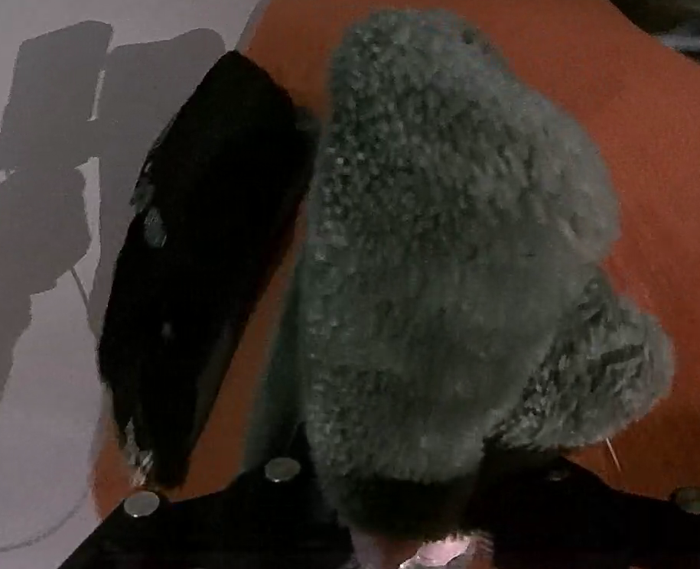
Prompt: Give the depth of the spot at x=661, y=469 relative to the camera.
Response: around 14 centimetres

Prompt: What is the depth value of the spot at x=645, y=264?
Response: around 16 centimetres

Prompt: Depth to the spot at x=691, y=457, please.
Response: around 13 centimetres

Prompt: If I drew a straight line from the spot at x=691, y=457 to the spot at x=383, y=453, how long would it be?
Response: around 13 centimetres

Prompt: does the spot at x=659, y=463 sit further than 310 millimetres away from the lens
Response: no

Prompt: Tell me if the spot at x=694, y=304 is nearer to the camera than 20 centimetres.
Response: yes

